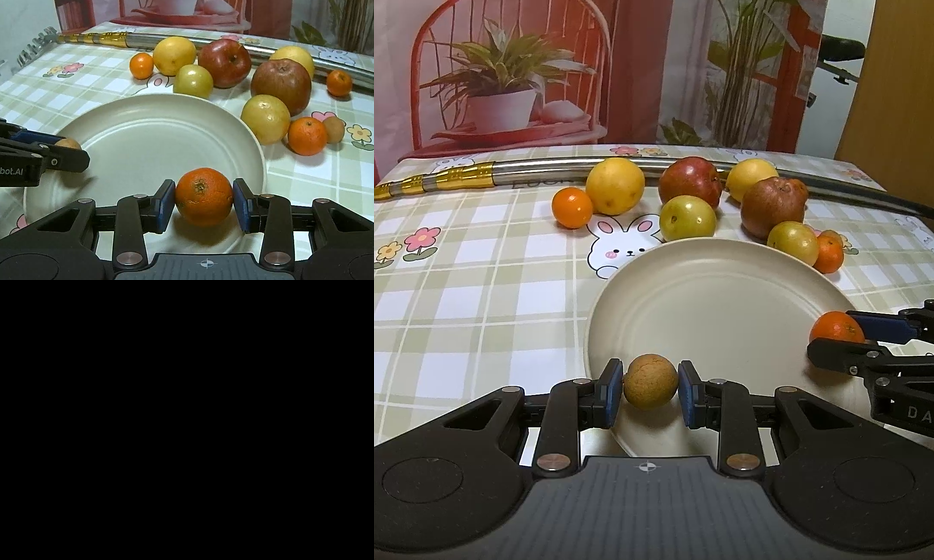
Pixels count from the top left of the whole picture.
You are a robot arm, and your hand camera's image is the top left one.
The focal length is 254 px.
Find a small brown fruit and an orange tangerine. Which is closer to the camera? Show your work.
Small brown fruit: pixel (334, 128), depth ~ 22.5 cm
Orange tangerine: pixel (204, 200), depth ~ 12.1 cm
Depths: 12.1 < 22.5
Answer: orange tangerine
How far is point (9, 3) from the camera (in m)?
0.950
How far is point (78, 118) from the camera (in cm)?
23.0
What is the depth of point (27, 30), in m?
1.063
